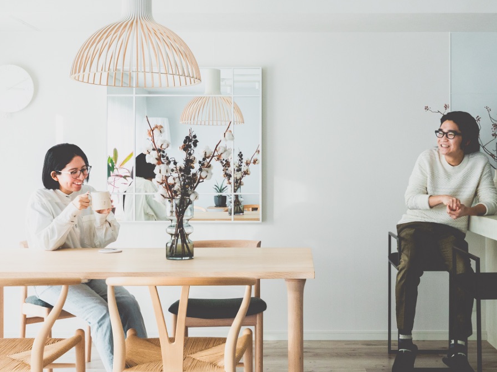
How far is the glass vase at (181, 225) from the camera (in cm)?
238.7
